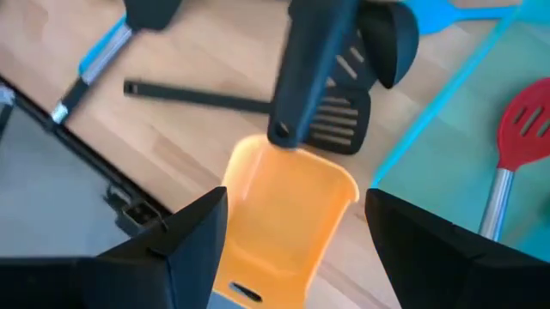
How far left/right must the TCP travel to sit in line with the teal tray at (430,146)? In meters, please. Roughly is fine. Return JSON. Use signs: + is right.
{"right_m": 0.18}

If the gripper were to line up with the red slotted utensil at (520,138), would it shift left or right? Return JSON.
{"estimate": "right"}

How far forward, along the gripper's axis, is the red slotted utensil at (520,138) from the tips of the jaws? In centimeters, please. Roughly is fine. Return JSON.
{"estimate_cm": 20}

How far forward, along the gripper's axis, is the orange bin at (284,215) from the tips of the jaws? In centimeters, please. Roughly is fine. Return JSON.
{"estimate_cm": 24}

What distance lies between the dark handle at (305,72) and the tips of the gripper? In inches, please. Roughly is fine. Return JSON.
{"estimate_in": 3}

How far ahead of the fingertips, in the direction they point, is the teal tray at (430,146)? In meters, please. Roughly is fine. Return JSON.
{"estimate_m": 0.23}

